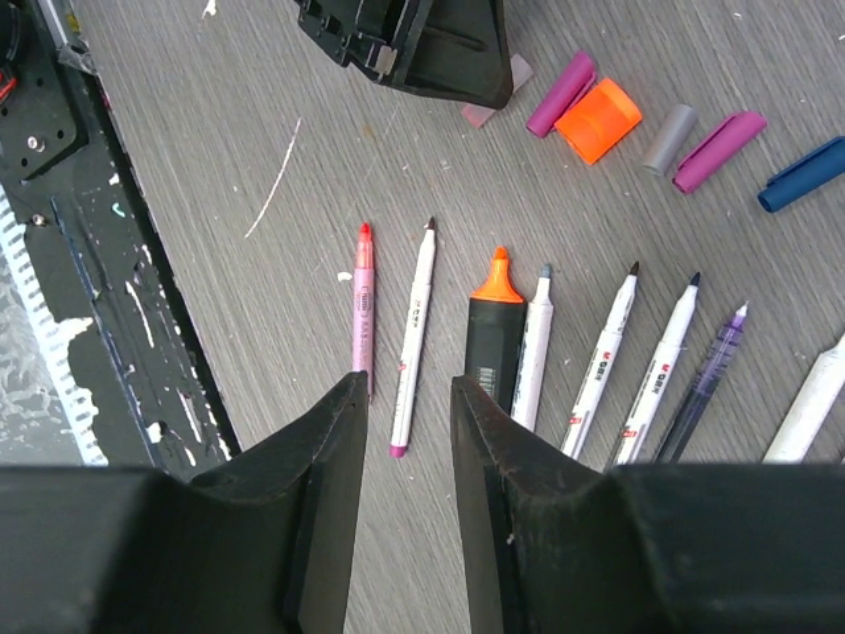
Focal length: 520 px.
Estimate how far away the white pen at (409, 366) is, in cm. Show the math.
True span ≈ 13.6 cm
Edge pixels: (396, 457), (431, 218)
Span in the image = sqrt((431 - 396)^2 + (457 - 218)^2) = 242 px
Distance from the camera = focal length * true span / span in the image = 520 * 13.6 / 242 = 29.2 cm
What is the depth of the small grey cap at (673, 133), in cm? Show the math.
True span ≈ 3.2 cm
Edge pixels: (651, 170), (689, 107)
Span in the image = sqrt((689 - 651)^2 + (170 - 107)^2) = 74 px
Distance from the camera = focal length * true span / span in the image = 520 * 3.2 / 74 = 22.5 cm
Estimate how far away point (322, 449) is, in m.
0.089
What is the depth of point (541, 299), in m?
0.262
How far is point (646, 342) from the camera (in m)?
0.255
